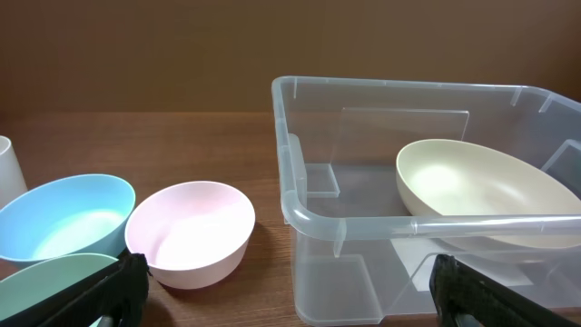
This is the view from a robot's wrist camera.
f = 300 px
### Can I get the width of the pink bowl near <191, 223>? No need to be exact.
11 cm.

